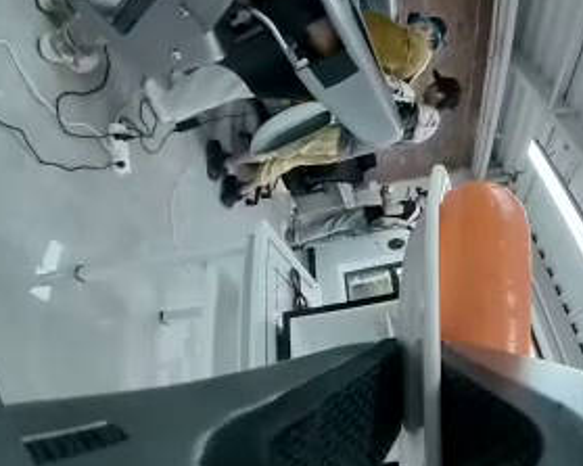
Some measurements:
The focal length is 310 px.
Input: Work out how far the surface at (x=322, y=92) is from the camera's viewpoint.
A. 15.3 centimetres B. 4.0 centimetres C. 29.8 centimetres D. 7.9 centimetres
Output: A.
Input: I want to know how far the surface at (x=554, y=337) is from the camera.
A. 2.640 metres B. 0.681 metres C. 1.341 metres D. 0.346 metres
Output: A.
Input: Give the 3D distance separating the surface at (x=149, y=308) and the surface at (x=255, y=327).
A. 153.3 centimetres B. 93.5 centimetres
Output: B.
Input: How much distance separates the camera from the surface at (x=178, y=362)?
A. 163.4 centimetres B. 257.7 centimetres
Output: A.
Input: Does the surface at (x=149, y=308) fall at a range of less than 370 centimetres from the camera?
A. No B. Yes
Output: B.
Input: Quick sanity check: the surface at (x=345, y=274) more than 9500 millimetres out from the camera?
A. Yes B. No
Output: B.
